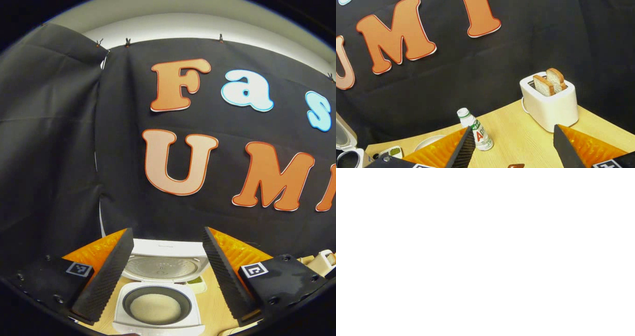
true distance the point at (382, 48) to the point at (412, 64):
17.8 cm
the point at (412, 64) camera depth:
69.5 cm
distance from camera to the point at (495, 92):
81.7 cm
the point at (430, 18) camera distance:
63.0 cm
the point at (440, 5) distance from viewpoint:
61.6 cm
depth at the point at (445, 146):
11.7 cm
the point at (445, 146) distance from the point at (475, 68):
65.0 cm
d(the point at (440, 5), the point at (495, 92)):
52.7 cm
